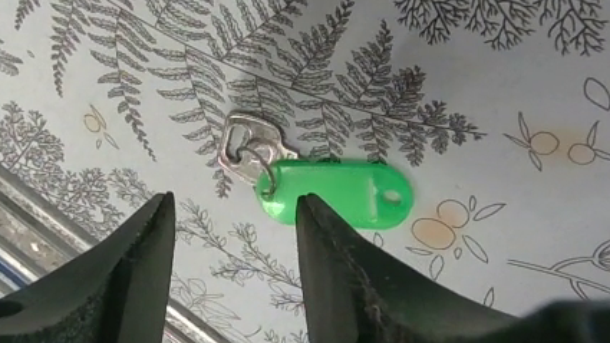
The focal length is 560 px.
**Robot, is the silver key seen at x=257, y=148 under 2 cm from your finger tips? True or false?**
false

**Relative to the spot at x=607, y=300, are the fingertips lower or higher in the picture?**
higher

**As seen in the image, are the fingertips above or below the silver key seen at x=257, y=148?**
below

